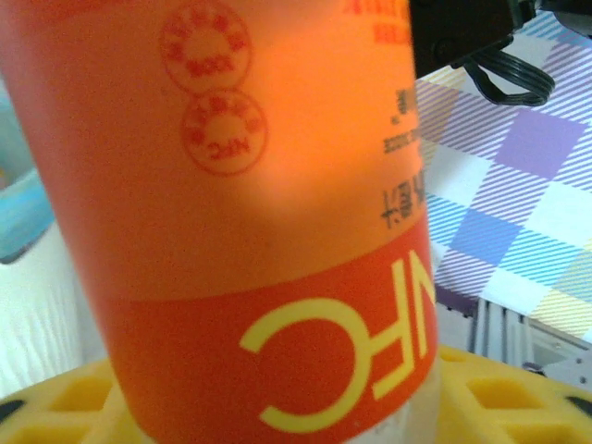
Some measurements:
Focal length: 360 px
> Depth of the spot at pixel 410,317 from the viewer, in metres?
Roughly 0.055 m.
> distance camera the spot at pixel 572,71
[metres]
0.481 m.
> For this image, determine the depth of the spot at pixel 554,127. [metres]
It's roughly 0.516 m from the lens.
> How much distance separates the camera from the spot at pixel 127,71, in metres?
0.043 m, roughly.
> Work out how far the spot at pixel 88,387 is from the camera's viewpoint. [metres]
It's roughly 0.070 m from the lens.
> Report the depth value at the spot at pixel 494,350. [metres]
About 0.583 m from the camera.
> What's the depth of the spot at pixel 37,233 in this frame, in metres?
Maybe 0.248 m.
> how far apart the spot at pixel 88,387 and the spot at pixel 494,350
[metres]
About 0.656 m.
